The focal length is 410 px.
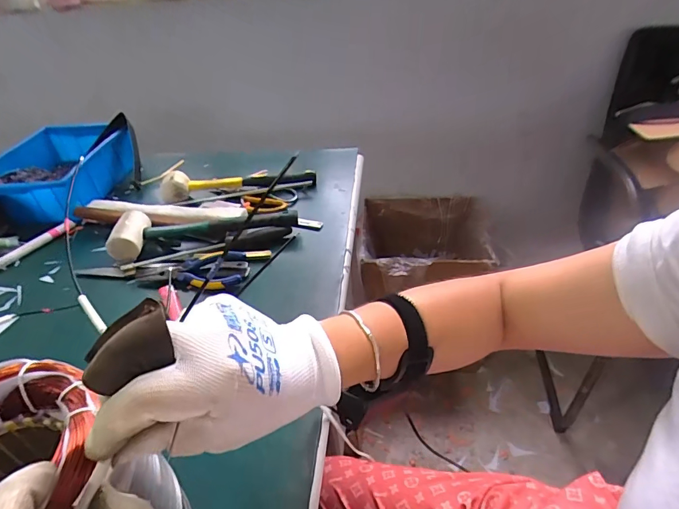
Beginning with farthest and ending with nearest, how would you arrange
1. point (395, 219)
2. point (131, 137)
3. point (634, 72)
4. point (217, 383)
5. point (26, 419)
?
1. point (395, 219)
2. point (634, 72)
3. point (131, 137)
4. point (26, 419)
5. point (217, 383)

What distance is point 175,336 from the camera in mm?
199

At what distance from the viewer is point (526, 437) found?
1.161m

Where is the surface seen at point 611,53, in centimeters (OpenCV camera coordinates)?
(95.8, -70.7, 144.3)

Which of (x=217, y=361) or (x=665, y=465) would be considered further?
(x=665, y=465)

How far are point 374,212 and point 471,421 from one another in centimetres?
71.5

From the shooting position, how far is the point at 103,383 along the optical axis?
0.624ft

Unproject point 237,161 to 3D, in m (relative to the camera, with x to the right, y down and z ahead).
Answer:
(-0.240, -0.219, 0.965)

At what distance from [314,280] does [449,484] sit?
0.326 m

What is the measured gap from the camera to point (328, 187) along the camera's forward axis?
0.795 metres

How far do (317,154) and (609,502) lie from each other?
74.2 cm

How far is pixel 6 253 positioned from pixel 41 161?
338mm

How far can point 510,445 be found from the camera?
3.752ft

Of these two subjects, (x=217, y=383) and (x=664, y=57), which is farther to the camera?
(x=664, y=57)

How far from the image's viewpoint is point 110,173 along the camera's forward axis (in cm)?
82.2

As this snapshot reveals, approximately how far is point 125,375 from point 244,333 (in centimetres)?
5.8

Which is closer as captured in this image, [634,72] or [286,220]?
[286,220]

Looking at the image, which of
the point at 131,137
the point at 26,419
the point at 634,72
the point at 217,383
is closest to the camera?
the point at 217,383

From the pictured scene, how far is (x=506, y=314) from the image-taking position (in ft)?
1.173

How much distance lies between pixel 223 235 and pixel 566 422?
1053 millimetres

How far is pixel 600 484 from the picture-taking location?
455 mm

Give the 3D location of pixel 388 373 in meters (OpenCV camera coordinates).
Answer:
(0.037, 0.090, 0.312)

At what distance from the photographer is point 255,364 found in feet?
0.684
